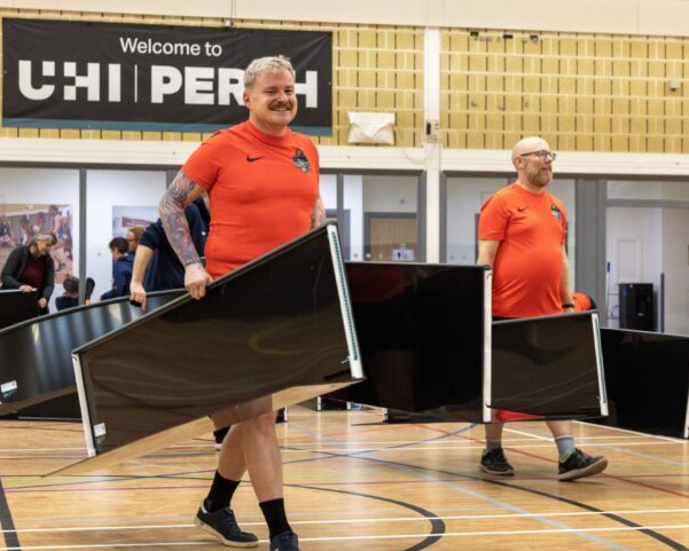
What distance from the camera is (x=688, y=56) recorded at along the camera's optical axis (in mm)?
15723

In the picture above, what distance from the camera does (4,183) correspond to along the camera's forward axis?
1474cm

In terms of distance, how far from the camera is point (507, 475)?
20.8 ft

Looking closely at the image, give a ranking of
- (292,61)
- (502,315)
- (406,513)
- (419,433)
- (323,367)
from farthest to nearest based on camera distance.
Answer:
(292,61), (419,433), (502,315), (406,513), (323,367)

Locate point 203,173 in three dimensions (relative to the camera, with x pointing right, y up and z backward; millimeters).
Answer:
(-488, 353, -4269)

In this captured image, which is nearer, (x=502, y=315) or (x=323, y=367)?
(x=323, y=367)

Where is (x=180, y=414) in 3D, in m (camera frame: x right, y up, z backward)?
(-0.54, -0.45, -4.03)

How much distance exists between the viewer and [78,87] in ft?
47.6

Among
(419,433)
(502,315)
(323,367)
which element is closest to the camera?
(323,367)

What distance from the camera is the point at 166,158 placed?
48.3 ft

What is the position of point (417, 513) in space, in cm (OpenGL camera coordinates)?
(30, -99, -510)

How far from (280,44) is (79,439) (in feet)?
25.2

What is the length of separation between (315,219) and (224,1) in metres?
10.9

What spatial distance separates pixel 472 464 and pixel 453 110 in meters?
8.95

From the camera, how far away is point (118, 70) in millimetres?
14602

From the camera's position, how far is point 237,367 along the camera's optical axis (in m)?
3.91

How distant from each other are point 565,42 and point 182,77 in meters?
4.77

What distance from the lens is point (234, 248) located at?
423 centimetres

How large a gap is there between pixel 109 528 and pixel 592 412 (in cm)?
252

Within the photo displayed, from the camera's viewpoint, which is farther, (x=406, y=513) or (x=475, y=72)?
(x=475, y=72)

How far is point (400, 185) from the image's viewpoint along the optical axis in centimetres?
1556

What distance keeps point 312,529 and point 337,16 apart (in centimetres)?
1107

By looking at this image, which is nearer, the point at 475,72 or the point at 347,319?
the point at 347,319
